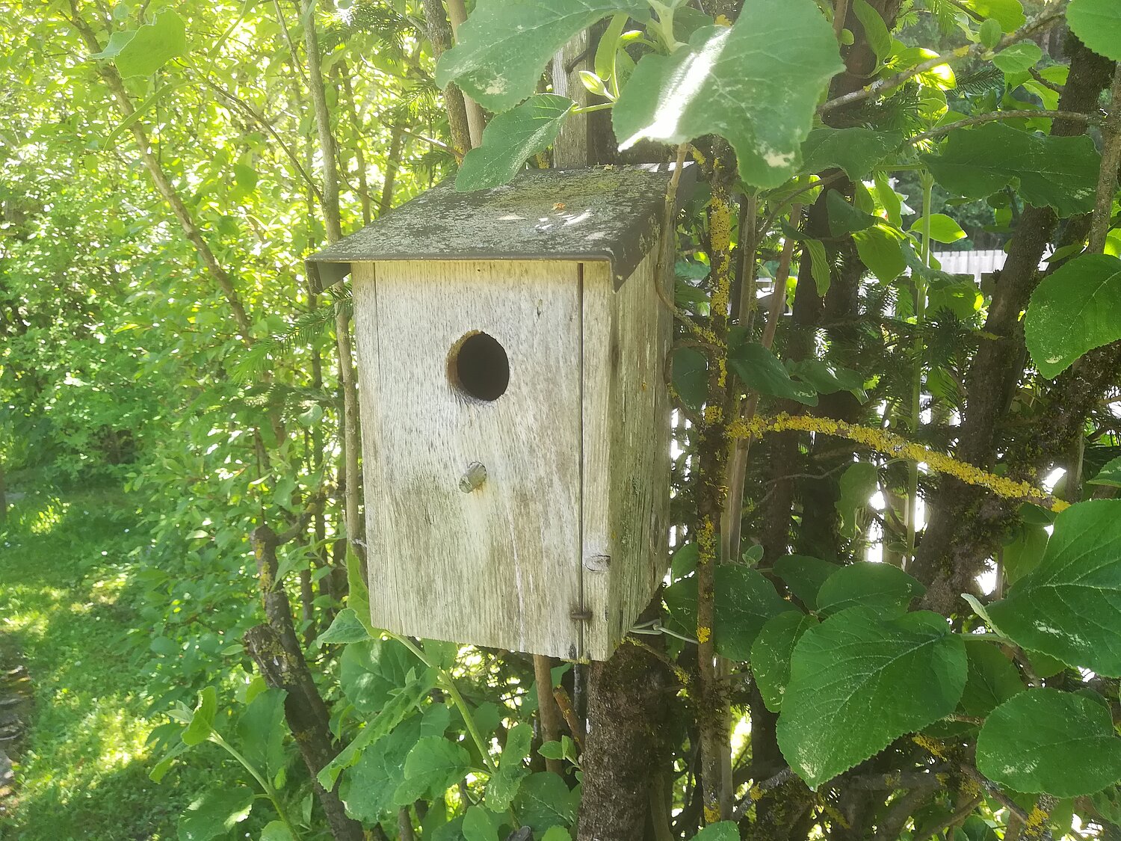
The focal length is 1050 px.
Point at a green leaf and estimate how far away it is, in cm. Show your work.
Pixel: (865, 686)
Edges: (780, 744), (950, 632)
Size in the image = √((950 − 780)² + (744 − 632)²) = 204 px
Real size ≈ 9.3 cm
Distance from the camera = focal length × real size / size in the image = 1050 × 9.3 / 204 = 47.9 cm
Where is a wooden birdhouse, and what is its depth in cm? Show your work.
Pixel: (513, 408)
Edges: (513, 647), (524, 173)
Size in the image = √((524 − 513)² + (647 − 173)²) = 474 px
Real size ≈ 27.7 cm
Distance from the camera = focal length × real size / size in the image = 1050 × 27.7 / 474 = 61.4 cm
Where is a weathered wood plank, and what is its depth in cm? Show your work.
Pixel: (623, 451)
Edges: (607, 656), (647, 256)
Size in the image = √((647 − 607)² + (656 − 256)²) = 402 px
Real size ≈ 23.5 cm
Distance from the camera = focal length × real size / size in the image = 1050 × 23.5 / 402 = 61.4 cm
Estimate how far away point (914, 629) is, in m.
0.493
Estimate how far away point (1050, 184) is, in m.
0.572
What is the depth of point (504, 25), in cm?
47.1
